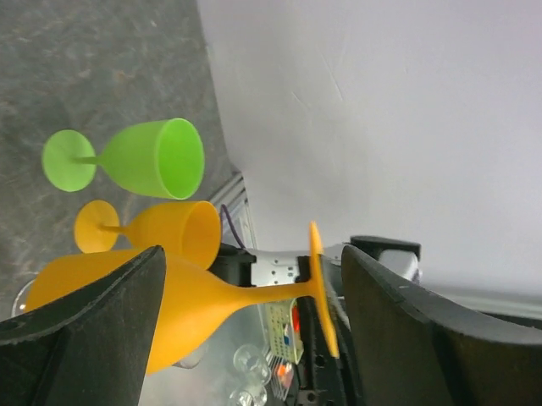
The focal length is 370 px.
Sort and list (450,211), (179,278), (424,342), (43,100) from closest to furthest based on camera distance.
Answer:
(424,342), (179,278), (43,100), (450,211)

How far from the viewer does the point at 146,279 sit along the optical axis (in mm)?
114

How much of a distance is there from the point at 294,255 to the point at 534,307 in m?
0.545

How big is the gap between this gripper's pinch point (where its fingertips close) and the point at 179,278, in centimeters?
8.1

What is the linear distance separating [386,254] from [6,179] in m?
0.518

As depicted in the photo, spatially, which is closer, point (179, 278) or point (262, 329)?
point (179, 278)

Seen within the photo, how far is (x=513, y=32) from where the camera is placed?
1.913ft

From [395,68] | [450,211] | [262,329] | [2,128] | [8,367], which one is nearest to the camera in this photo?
[8,367]

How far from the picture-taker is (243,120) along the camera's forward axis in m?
0.805

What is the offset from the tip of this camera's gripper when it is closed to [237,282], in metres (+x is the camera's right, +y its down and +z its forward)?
(-0.044, 0.101, 0.406)

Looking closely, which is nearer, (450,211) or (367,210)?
(450,211)

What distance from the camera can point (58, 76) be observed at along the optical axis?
16.55 inches

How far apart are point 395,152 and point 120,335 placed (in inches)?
28.04

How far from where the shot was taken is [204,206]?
0.430 meters

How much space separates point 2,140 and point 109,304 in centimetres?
37.7

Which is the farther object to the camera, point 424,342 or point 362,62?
point 362,62

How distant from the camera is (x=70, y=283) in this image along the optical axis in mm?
209

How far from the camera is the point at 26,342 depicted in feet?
0.177

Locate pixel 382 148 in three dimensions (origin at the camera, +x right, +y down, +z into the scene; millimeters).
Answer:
(221, -108, 735)

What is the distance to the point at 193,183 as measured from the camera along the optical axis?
16.03 inches

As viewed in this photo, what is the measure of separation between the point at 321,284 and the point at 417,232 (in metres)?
0.655

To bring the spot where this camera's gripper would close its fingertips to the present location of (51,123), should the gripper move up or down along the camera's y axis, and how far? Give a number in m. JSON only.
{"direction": "up", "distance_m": 0.111}

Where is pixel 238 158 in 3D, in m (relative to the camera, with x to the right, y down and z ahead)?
(-0.077, -0.103, 0.854)

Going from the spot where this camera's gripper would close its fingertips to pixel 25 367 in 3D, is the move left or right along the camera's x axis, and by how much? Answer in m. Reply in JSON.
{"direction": "left", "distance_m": 0.030}

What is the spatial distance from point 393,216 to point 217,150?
1.325ft

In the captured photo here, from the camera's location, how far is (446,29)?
2.001 ft

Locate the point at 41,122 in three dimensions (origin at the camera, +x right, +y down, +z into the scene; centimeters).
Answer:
(-26.0, -9.1, 40.3)
